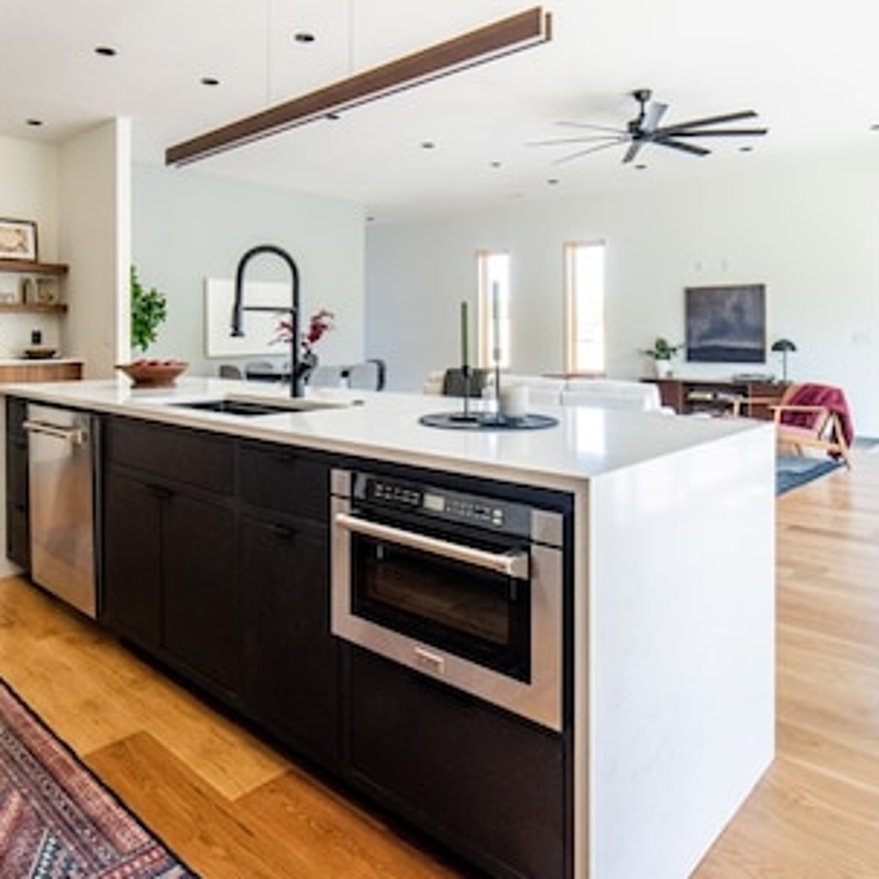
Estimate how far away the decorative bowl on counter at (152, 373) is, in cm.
339.1
